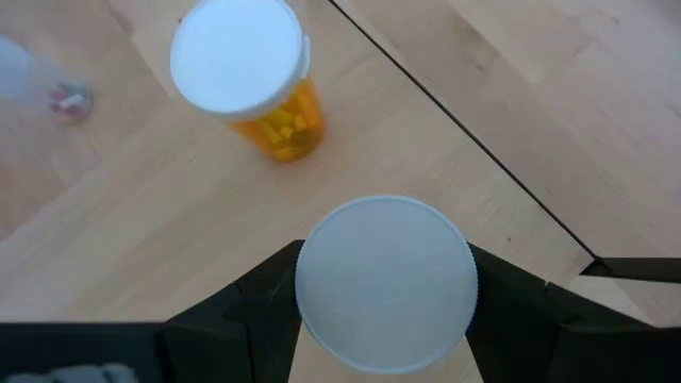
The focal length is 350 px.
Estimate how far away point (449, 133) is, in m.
0.17
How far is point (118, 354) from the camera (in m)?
0.04
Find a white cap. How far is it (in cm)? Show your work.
Location: (239, 52)
Edge pixels: (170, 60), (308, 60)
Size in pixels = 308 − 170 = 138 px
True size ≈ 4.6 cm
Distance = focal length × true size / size in pixels = 350 × 4.6 / 138 = 11.7 cm
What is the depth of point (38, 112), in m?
0.25
